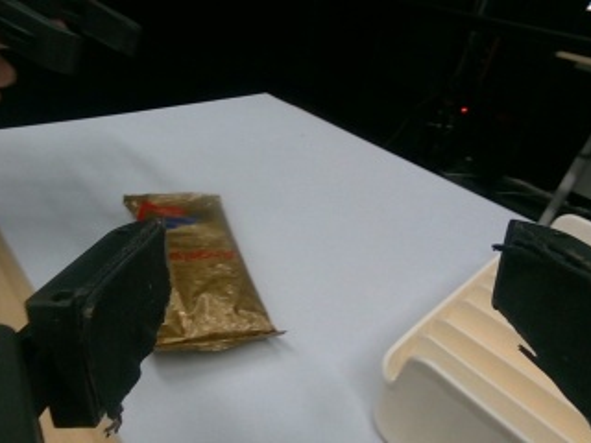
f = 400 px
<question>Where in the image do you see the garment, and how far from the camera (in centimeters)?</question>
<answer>Not in the image</answer>
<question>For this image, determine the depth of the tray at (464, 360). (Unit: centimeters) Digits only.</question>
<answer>23.3</answer>
